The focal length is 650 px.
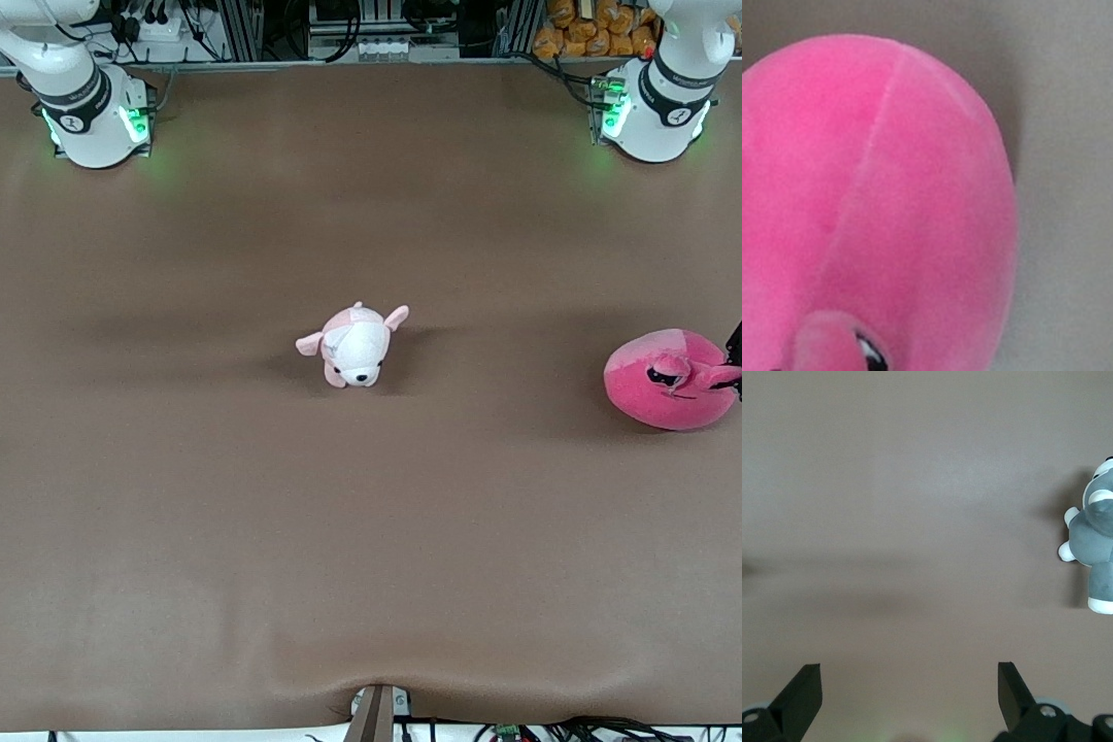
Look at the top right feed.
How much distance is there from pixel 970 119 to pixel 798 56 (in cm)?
5.5

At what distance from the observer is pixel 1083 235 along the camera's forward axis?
28.0cm

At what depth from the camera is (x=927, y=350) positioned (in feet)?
0.570

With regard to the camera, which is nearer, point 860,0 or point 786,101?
point 786,101

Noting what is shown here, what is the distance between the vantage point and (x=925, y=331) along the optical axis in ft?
0.569

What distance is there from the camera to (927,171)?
0.591 ft

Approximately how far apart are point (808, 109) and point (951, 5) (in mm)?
101

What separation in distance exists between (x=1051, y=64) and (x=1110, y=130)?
0.115ft

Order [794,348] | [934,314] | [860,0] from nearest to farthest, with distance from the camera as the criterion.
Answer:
[794,348]
[934,314]
[860,0]

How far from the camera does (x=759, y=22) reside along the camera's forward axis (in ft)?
0.889

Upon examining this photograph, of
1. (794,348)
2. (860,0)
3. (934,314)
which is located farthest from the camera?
(860,0)

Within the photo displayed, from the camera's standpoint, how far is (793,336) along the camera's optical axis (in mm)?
154

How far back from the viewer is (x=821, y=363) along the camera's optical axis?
140 millimetres

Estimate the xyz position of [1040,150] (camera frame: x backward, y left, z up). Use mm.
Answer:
(-271, -45, 14)

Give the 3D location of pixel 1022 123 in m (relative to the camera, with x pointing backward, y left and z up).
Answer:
(-0.269, -0.038, 0.025)

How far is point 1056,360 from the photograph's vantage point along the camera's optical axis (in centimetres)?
30.0

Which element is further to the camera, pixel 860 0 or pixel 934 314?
pixel 860 0

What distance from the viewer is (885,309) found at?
0.165 m

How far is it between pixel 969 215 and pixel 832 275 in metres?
0.046

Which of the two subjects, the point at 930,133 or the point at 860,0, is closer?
the point at 930,133

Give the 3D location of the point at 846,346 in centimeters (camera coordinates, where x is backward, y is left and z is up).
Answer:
(-14.6, 1.8, -3.6)

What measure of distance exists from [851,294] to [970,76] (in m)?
0.131

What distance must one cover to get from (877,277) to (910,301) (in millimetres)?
12
